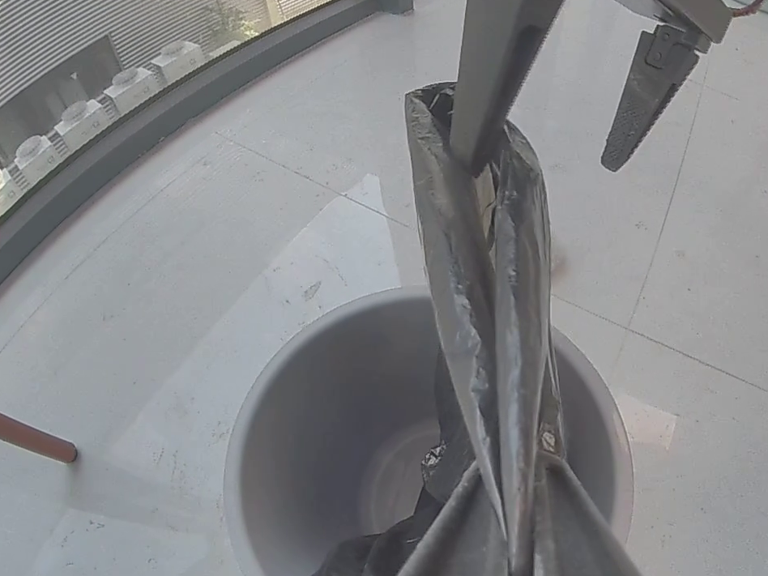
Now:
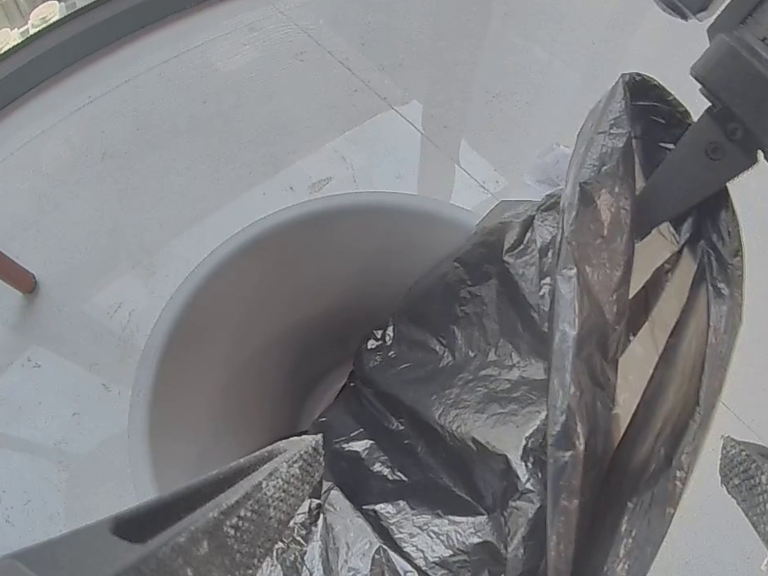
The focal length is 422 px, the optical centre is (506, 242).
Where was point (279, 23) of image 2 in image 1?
[229, 150]
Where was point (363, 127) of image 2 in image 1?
[334, 227]
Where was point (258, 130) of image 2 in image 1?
[241, 256]
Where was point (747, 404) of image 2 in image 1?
[748, 367]
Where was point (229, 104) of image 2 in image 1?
[207, 239]
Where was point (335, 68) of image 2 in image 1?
[293, 179]
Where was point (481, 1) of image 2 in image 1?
[406, 76]
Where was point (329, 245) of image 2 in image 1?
[346, 349]
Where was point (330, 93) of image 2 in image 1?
[295, 204]
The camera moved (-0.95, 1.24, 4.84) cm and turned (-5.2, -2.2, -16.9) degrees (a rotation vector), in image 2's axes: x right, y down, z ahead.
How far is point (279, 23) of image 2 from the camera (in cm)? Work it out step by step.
Same point in image 1: (229, 150)
Lens distortion: too large to triangulate
Depth by eye ~ 65.9 cm
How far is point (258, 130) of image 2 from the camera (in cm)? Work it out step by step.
Same point in image 1: (241, 256)
Lens distortion: too large to triangulate
Depth by eye ~ 53.5 cm
